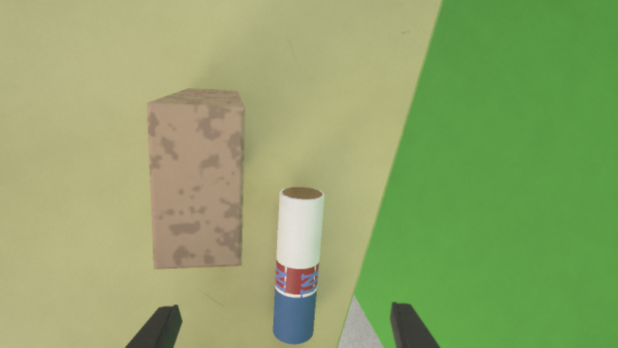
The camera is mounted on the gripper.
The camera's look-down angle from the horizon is 71°.
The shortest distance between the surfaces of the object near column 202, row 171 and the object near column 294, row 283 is 18 mm.
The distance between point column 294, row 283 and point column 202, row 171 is 91 mm.
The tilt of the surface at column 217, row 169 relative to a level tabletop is 0°.
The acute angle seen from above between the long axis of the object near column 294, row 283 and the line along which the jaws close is 85°.
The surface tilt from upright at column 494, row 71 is 0°.
